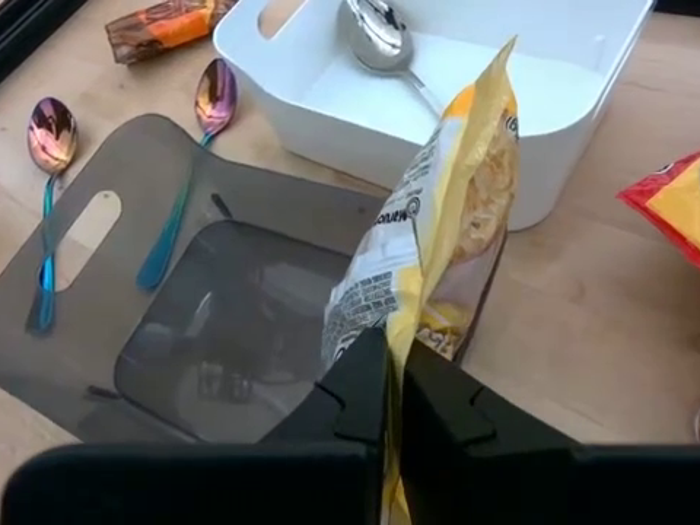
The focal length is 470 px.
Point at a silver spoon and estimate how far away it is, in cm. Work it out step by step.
Location: (371, 24)
Opposite edges: (371, 69), (411, 45)
Apparent size = √((411 - 371)² + (69 - 45)²) = 47 px
Physical size ≈ 2.9 cm
Distance from the camera = focal length × physical size / apparent size = 470 × 2.9 / 47 = 29.0 cm
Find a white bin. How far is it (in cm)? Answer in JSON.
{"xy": [336, 126], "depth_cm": 23.7}
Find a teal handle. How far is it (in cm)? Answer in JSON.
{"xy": [153, 269], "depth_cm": 28.8}
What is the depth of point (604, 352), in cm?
20.5
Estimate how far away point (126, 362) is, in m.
0.26
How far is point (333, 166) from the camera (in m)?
0.29
